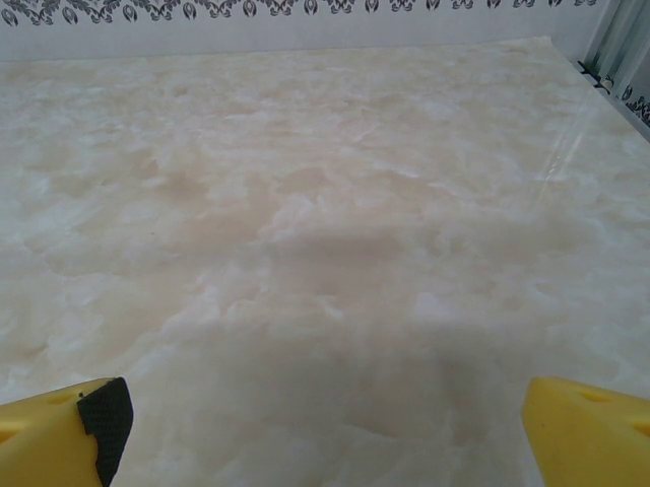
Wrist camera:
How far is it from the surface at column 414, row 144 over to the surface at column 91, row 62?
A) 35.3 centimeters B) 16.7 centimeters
A)
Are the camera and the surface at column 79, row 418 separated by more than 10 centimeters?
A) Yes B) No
B)
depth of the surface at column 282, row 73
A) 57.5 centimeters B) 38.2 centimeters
B)
